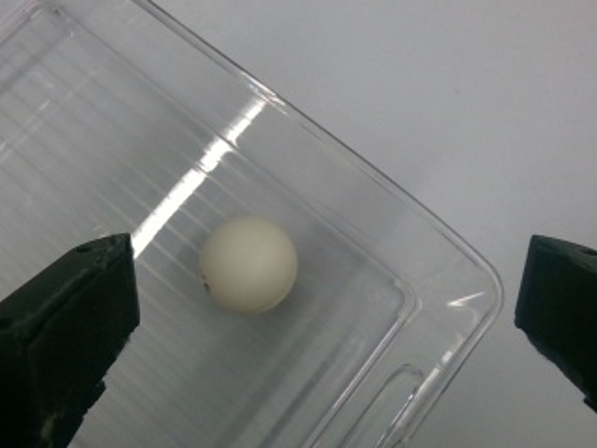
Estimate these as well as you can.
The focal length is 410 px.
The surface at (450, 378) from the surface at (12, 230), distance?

That's roughly 22.5 cm.

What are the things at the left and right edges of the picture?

They are the dark fingers of the gripper.

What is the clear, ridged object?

A transparent plastic tray

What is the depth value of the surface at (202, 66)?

It's about 21.7 cm away.

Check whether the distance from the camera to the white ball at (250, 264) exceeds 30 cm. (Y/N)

N

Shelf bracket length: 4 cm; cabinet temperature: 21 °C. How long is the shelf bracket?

4 cm

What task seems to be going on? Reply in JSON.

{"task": "picking up a ball from a clear tray or placing it there"}

